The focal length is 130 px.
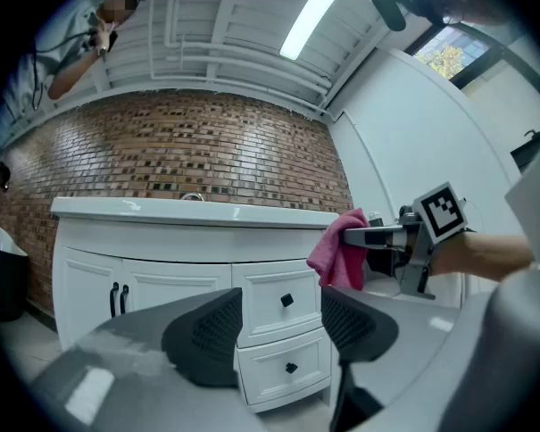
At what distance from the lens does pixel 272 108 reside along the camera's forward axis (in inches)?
53.93

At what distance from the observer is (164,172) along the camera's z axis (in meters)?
0.782

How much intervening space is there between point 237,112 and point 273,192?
0.950 meters

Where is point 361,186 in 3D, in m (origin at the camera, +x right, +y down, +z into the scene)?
(0.914, -0.307, 1.179)

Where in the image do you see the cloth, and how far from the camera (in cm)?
(341, 252), 20.6 cm

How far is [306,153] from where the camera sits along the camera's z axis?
1272 millimetres

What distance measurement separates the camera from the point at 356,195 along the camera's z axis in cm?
123.1

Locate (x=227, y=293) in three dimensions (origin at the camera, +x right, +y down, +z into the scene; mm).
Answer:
(-29, 51, 80)

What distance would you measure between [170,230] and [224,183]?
0.659 metres

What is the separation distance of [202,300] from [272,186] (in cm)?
98.8

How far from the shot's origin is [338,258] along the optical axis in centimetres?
20.2

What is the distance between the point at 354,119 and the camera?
1.203 m

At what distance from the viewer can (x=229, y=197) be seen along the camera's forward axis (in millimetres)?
881

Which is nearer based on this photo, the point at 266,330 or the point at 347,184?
the point at 266,330

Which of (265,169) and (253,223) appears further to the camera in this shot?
(265,169)

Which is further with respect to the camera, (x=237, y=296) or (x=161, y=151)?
(x=161, y=151)

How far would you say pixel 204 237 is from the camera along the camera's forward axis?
0.319 metres

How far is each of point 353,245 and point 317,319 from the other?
28.6 cm
